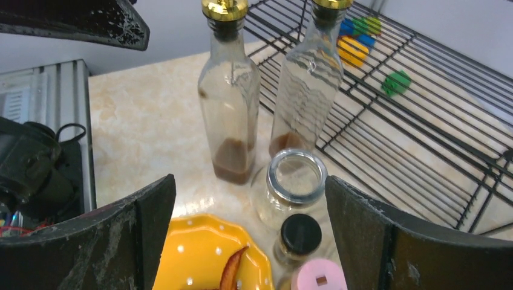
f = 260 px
From the camera's angle, does the gold cap located at (223, 11) head right if it's pushed at the pink lid located at (319, 275)? Format: JSON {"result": "yes"}
Is the gold cap located at (223, 11)'s pixel column index in the image higher than the pink lid located at (319, 275)'s? Format: JSON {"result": "no"}
